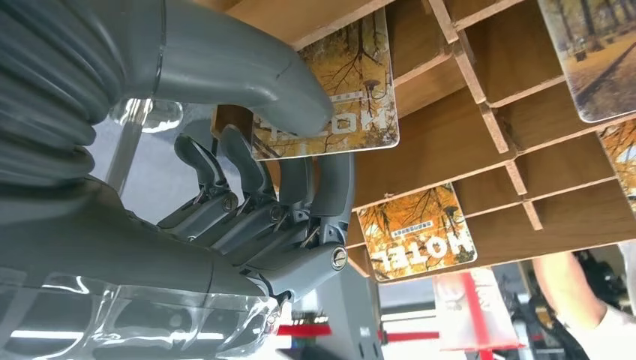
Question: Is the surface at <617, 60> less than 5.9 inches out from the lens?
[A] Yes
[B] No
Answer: A

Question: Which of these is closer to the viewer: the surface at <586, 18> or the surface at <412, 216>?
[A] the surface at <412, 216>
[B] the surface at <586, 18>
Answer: B

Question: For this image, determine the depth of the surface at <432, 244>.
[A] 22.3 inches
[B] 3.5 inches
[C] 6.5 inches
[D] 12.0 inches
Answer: C

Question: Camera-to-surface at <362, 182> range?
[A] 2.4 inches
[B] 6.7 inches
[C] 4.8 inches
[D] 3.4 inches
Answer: B

